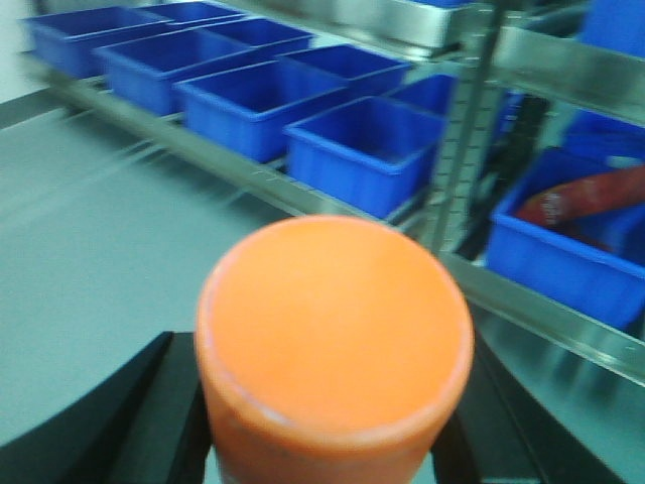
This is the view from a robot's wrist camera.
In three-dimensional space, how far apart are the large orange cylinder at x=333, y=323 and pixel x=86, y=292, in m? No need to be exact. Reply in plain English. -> About 1.7 metres apart.
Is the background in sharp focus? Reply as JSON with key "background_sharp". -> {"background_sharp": false}
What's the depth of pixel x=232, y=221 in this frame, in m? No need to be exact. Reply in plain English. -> About 1.9 metres from the camera.
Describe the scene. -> An orange, rounded cylindrical object is held up close to the camera between dark gripper fingers. Behind it, blue plastic bins sit along metal shelving above a smooth grey-green floor. Most of the bins in view look empty, but one on the right holds a reddish-brown object.
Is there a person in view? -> No, there is no person in view.
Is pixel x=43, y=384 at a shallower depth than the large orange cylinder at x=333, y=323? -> Nope.
